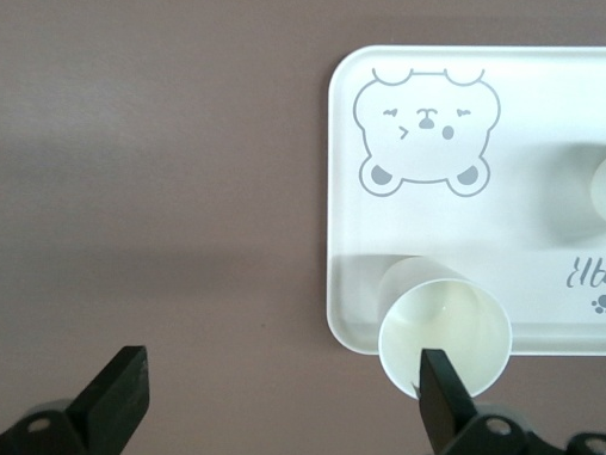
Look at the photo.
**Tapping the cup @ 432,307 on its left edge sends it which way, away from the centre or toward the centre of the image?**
Away from the centre

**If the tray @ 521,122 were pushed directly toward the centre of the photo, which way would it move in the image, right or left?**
Left

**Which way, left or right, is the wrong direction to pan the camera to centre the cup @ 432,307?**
Left

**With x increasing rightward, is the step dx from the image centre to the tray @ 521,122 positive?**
Yes

